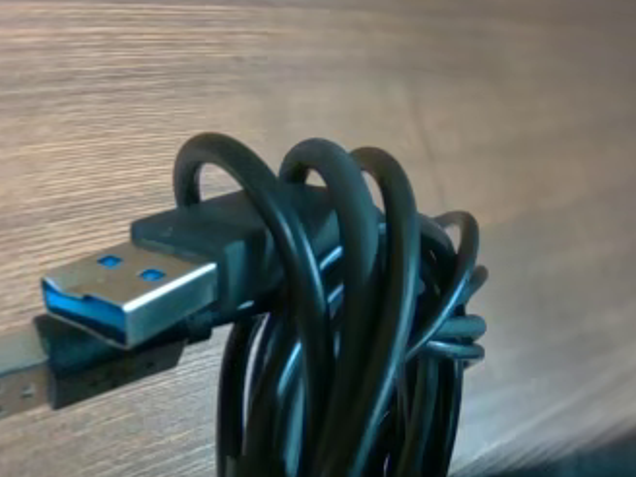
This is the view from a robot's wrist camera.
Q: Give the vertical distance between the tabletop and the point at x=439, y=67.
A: It's 0 mm up.
